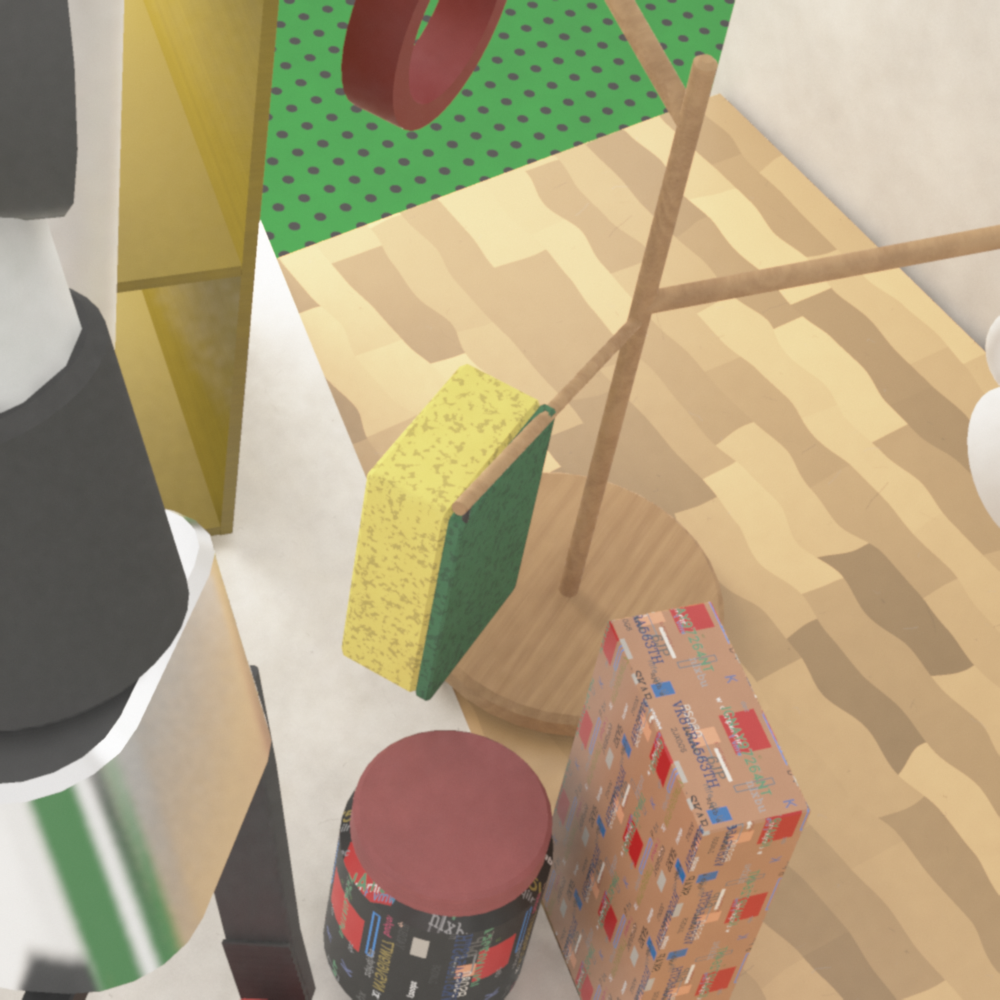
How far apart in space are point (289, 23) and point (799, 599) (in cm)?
151.9

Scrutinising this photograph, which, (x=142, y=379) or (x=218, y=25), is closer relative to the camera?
(x=218, y=25)

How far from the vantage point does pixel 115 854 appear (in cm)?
49.0

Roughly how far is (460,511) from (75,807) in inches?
13.54

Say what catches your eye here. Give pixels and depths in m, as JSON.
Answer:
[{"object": "box", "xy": [669, 815], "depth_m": 0.821}, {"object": "jar", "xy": [438, 871], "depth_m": 0.860}]

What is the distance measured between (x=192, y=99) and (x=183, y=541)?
48.6 centimetres

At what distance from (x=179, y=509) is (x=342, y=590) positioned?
0.08 m

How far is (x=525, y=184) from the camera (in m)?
1.25

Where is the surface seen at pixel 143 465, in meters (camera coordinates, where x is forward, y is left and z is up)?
(0.483, 0.071, 0.007)

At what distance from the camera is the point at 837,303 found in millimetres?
1224

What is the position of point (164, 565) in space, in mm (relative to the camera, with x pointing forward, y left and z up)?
(492, 68, -13)

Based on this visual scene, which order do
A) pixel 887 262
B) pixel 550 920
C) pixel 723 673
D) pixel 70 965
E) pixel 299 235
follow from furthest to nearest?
1. pixel 299 235
2. pixel 550 920
3. pixel 887 262
4. pixel 723 673
5. pixel 70 965

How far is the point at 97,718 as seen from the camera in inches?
19.14

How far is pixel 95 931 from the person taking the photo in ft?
1.63

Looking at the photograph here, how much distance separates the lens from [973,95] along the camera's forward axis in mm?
1162

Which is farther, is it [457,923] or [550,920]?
[550,920]

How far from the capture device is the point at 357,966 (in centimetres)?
90.7

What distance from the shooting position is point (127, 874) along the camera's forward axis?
49.4 cm
